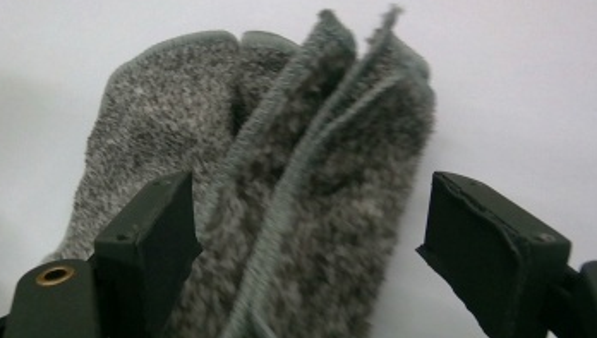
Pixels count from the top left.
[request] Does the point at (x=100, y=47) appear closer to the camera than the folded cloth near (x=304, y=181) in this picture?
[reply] no
